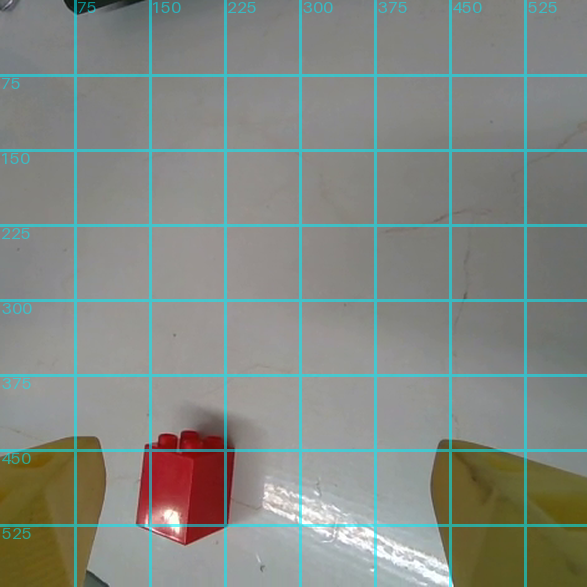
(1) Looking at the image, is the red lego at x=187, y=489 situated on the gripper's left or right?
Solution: Horizontally, the red lego at x=187, y=489 is offset from the gripper to the left.
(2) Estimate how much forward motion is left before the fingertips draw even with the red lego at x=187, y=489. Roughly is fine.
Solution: Measured along the approach axis, the fingertips are short of the red lego at x=187, y=489 by 8 cm.
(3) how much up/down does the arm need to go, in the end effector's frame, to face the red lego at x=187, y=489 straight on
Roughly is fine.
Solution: In the tool frame, the red lego at x=187, y=489's up/down displacement from the approach line is 11 cm down.
